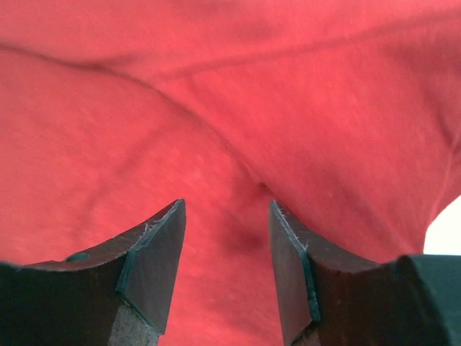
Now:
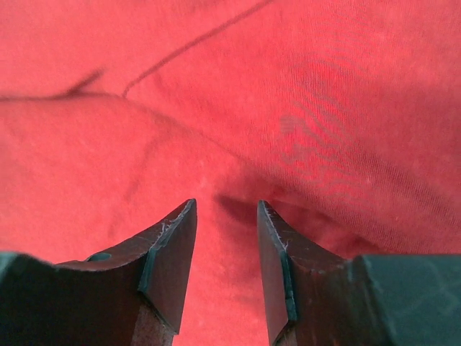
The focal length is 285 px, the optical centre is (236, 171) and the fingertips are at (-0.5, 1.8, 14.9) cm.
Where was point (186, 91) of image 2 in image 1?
[212, 95]
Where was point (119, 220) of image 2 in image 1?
[104, 193]
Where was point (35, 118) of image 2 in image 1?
[39, 77]
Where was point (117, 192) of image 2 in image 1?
[109, 166]
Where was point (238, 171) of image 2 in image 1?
[230, 171]
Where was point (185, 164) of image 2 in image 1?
[185, 155]
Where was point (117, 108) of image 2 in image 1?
[132, 90]
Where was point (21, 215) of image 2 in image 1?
out of view
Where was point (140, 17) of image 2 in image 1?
[187, 29]
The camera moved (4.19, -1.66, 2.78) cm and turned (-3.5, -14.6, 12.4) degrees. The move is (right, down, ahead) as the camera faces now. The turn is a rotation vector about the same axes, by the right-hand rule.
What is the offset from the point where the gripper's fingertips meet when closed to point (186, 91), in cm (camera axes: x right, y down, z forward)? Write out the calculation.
Same point in image 1: (212, 95)
Lens distortion: small
Without the rotation = (212, 95) rotated by (3.5, 14.6, -12.4) degrees = (267, 75)
Parallax in x = 267 - 186 = 81 px
Pixels from centre = 267 - 236 = 31 px
Depth = (focal length * move right - pixels from centre * move ahead) / parallax = (285 * 4.19 - 31 * 2.78) / 81 = (1194.15 - 86.18) / 81 = 1107.97 / 81 = 13.7 cm
Right of the camera = (x - centre x) * depth / focal length = (186 - 236) * 13.7 / 285 = -2.4 cm
Down from the camera = (y - centre y) * depth / focal length = (91 - 171) * 13.7 / 285 = -3.8 cm
From the fingertips = (right, down, depth) - fingertips = (-2.4, -3.8, 13.7) - (-0.5, 1.8, 14.9) = (-1.9, -5.6, -1.2) cm
Is that point where the fingertips would close? no
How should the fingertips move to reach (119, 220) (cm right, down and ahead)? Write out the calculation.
Same point in image 1: (104, 193)
Lens distortion: small
Without the rotation = (104, 193) rotated by (3.5, 14.6, -12.4) degrees = (190, 193)
Parallax in x = 190 - 119 = 71 px
Pixels from centre = 190 - 236 = -46 px
Depth = (focal length * move right - pixels from centre * move ahead) / parallax = (285 * 4.19 - (-46) * 2.78) / 71 = (1194.15 - (-127.88)) / 71 = 1322.03 / 71 = 18.6 cm
Right of the camera = (x - centre x) * depth / focal length = (119 - 236) * 18.6 / 285 = -7.6 cm
Down from the camera = (y - centre y) * depth / focal length = (220 - 171) * 18.6 / 285 = 3.2 cm
From the fingertips = (right, down, depth) - fingertips = (-7.6, 3.2, 18.6) - (-0.5, 1.8, 14.9) = (-7.1, 1.4, 3.7) cm
Is that point where the fingertips would close? no
